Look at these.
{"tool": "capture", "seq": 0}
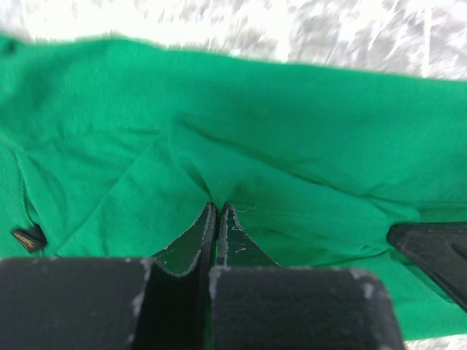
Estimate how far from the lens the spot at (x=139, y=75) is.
It's 0.157 metres away.
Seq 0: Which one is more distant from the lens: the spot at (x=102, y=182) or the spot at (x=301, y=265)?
The spot at (x=301, y=265) is further away.
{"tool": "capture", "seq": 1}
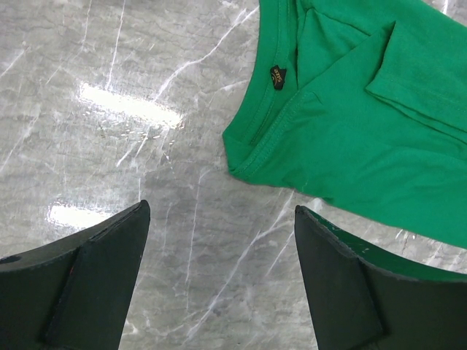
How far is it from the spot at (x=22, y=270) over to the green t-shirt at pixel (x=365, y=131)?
Roughly 0.261 metres in a straight line.
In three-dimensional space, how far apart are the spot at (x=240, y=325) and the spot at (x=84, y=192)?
My estimate is 0.179 metres.
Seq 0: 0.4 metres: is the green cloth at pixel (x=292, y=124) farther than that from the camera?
No.
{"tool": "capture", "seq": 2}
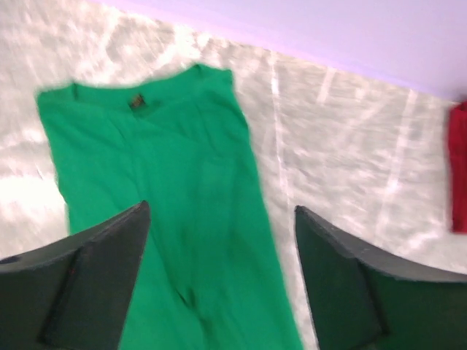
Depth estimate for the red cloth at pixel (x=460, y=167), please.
Its depth is about 0.434 metres.
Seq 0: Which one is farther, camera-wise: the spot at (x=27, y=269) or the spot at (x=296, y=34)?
The spot at (x=296, y=34) is further.
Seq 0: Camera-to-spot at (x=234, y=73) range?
Roughly 0.167 metres from the viewpoint.
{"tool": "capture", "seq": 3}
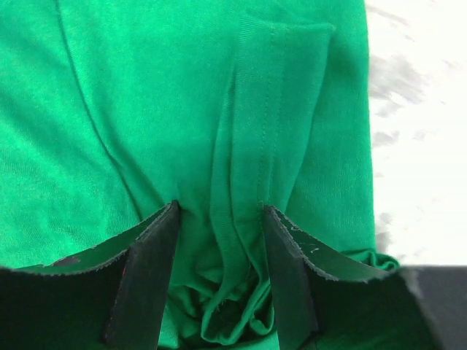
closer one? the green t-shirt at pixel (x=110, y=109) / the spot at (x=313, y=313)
The spot at (x=313, y=313) is closer.
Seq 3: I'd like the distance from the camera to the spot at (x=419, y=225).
0.179 metres.
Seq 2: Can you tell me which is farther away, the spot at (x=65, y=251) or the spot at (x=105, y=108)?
The spot at (x=105, y=108).
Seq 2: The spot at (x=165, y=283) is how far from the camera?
Around 0.284 metres.
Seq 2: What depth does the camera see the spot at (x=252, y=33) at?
That's 0.346 metres.
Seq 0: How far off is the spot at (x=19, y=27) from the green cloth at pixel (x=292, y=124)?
The distance is about 0.160 metres.
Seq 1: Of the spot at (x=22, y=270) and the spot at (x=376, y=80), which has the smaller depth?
The spot at (x=22, y=270), it seems.
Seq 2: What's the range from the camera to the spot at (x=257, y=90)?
Maybe 0.353 metres.
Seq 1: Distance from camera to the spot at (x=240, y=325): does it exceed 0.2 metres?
Yes.
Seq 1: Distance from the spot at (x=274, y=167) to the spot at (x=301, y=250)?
I'd say 0.104 metres.
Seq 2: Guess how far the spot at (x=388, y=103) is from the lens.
Roughly 0.415 metres.
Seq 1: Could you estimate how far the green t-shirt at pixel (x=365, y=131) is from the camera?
The green t-shirt at pixel (x=365, y=131) sits about 0.255 metres away.
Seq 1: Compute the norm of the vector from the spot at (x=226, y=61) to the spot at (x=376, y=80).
~0.133 metres
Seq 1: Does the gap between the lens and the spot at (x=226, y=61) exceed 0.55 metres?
No.
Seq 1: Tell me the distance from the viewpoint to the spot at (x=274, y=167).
Somewhere near 0.231 metres.
